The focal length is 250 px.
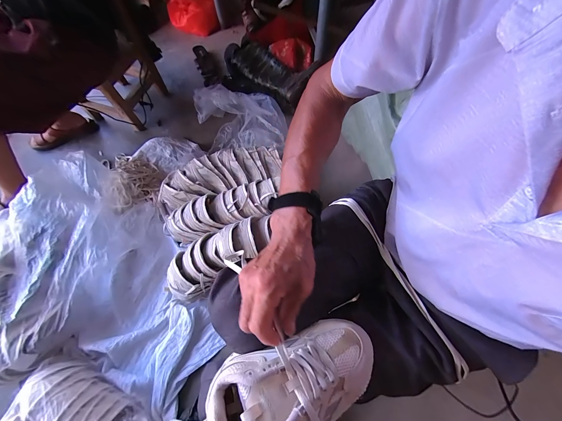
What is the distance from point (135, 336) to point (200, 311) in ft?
0.657

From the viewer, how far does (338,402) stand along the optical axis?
297 mm

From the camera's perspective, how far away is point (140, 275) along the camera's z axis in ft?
2.918

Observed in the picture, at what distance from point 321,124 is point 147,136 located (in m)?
1.071

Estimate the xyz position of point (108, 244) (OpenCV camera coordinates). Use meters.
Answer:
(-0.552, 0.107, 0.789)

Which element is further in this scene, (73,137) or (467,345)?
(73,137)

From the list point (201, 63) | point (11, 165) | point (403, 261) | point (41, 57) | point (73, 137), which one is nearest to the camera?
point (403, 261)

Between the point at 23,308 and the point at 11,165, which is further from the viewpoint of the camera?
the point at 11,165

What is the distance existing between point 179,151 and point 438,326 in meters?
1.075

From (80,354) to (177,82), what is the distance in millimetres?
1189

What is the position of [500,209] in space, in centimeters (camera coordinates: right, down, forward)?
(16.9, -0.1, 19.0)

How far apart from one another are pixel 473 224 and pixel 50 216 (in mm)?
1047

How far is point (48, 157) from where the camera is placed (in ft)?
3.569

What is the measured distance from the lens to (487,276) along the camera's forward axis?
22.8cm

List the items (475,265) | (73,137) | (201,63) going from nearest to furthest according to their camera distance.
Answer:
(475,265) → (73,137) → (201,63)

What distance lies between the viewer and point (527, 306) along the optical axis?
20.8 centimetres

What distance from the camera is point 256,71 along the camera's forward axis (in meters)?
1.180

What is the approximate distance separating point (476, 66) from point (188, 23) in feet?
5.015

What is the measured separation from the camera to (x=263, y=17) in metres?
1.170

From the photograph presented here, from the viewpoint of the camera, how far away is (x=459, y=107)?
0.203 metres

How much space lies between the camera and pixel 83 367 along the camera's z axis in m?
0.706

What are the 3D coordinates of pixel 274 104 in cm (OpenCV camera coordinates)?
(-3.0, -49.8, 115.6)

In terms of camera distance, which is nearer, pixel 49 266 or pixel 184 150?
pixel 49 266
